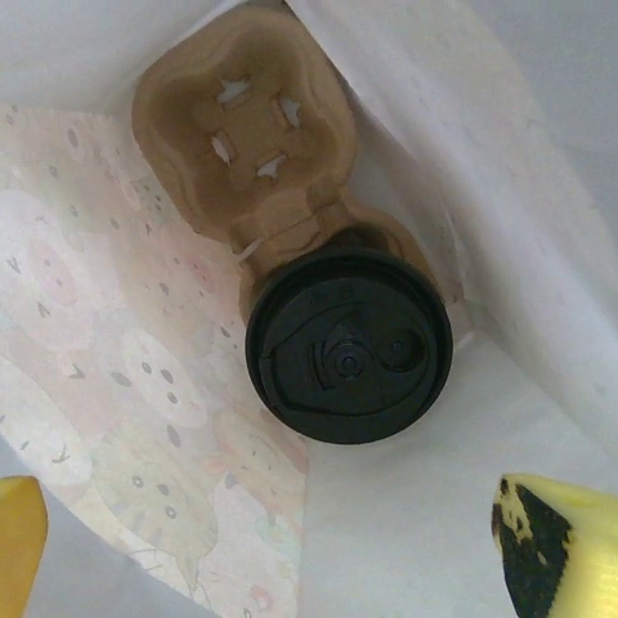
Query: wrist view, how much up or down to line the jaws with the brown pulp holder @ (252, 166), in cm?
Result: up by 1.5
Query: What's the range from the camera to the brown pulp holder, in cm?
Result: 30.7
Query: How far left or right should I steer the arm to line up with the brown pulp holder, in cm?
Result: left by 0.7
